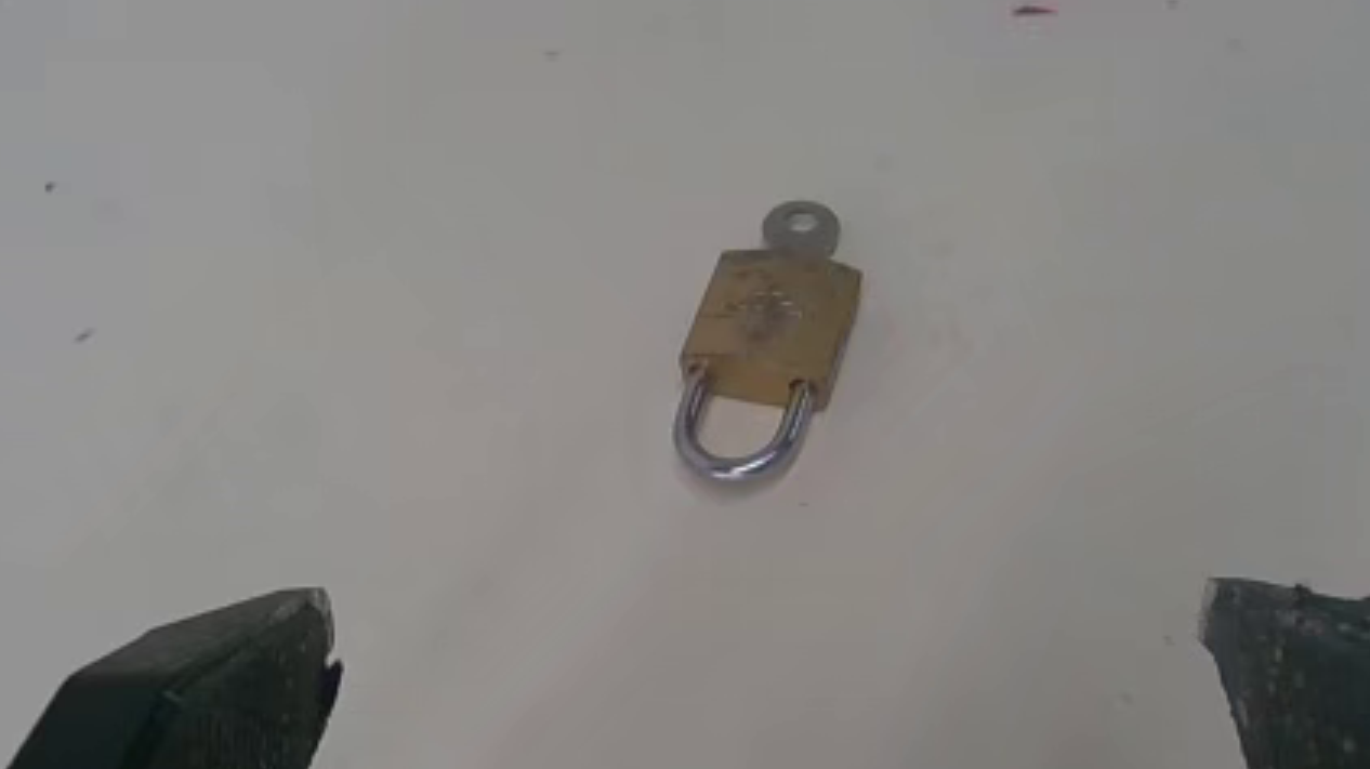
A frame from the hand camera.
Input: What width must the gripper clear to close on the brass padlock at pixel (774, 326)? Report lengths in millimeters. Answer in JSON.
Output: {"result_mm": 24}
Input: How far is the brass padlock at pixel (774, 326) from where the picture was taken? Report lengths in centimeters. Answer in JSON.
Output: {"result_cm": 19.8}
